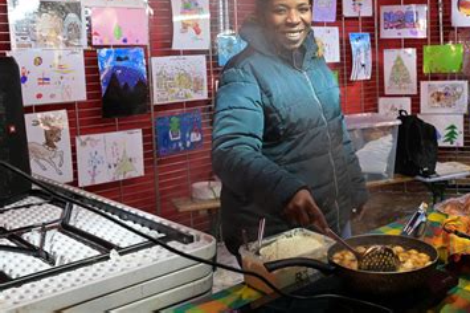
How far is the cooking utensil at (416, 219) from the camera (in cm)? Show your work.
Edges: (427, 204), (406, 236)
Physical span across the line of sight ≈ 8.9 cm
Span in pixels = √((427 - 406)² + (236 - 204)²) = 38 px
Focal length ≈ 540 px
Distance = focal length · physical span / span in pixels = 540 · 8.9 / 38 = 126.5 cm
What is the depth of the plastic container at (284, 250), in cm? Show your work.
Edges: (243, 268), (332, 239)
Physical span across the line of sight ≈ 17.6 cm
Span in pixels = √((332 - 243)² + (268 - 239)²) = 94 px
Distance = focal length · physical span / span in pixels = 540 · 17.6 / 94 = 101.1 cm
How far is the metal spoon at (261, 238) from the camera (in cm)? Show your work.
Edges: (263, 217), (258, 254)
Physical span across the line of sight ≈ 7.1 cm
Span in pixels = √((263 - 258)² + (254 - 217)²) = 37 px
Distance = focal length · physical span / span in pixels = 540 · 7.1 / 37 = 103.6 cm
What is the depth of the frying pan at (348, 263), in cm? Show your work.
Edges: (264, 264), (436, 264)
Physical span across the line of sight ≈ 27.6 cm
Span in pixels = 436 - 264 = 172 px
Distance = focal length · physical span / span in pixels = 540 · 27.6 / 172 = 86.7 cm
